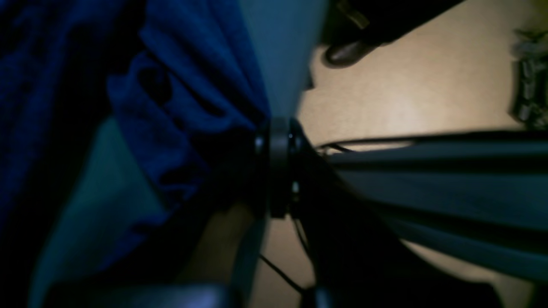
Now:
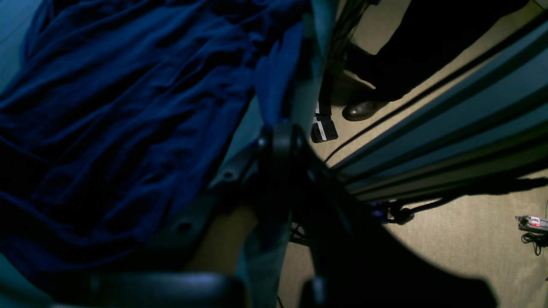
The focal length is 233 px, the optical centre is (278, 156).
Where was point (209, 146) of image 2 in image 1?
[13, 171]
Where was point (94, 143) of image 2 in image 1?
out of view
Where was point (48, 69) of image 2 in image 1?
out of view
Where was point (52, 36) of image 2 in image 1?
out of view
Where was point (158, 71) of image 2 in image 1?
out of view
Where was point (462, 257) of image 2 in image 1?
hidden
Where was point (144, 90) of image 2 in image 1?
out of view
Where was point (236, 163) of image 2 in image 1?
on the gripper
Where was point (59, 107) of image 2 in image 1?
out of view
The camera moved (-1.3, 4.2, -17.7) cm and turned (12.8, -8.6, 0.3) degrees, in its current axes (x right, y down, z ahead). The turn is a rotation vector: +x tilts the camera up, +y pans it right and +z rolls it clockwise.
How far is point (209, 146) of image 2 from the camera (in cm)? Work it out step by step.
Match in image 1: (13, 171)
Lens distortion: too large to triangulate
Depth by eye ≈ 28.7 cm
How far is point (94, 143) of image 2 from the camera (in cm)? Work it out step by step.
Match in image 1: out of view, so can't triangulate
Depth by eye ≈ 27.3 cm
